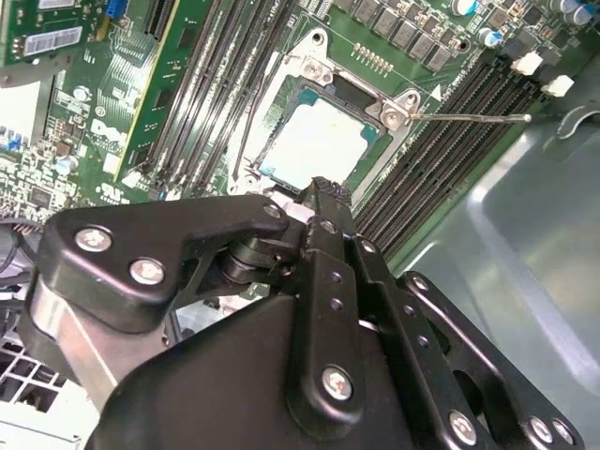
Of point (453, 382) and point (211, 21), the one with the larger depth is point (211, 21).
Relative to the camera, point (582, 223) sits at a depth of 15.2 centimeters.
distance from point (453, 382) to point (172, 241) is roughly 6.6 centimeters
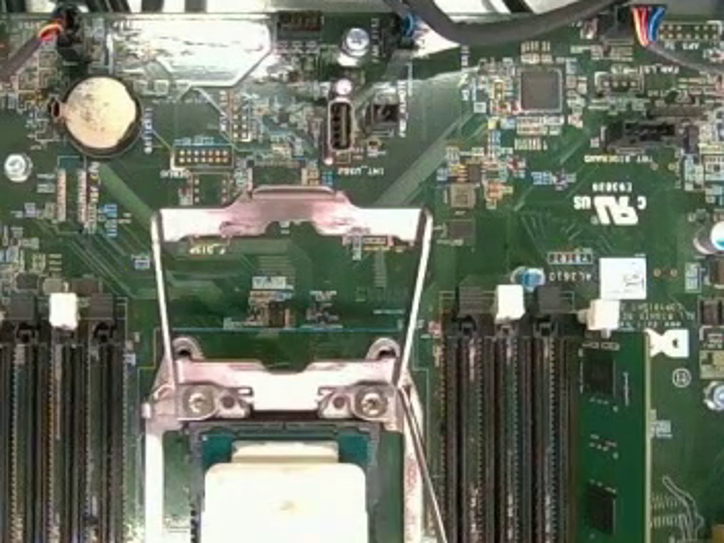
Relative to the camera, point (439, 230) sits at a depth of 23.2 centimeters.
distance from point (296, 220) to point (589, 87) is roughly 9.1 centimeters
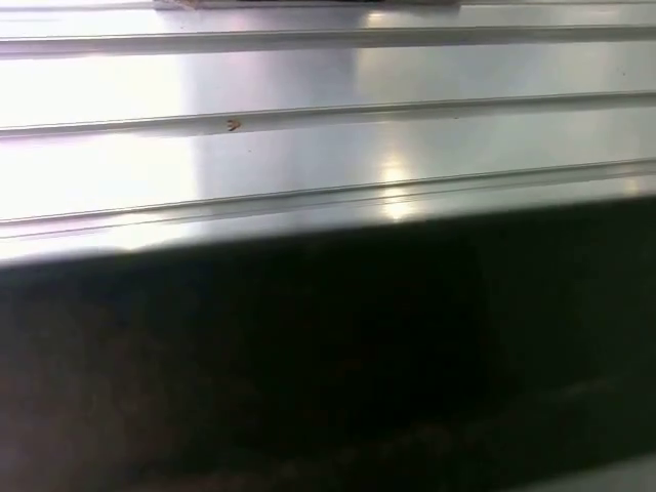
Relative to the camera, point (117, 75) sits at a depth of 17.5 centimeters.
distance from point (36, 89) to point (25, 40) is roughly 2.2 centimeters
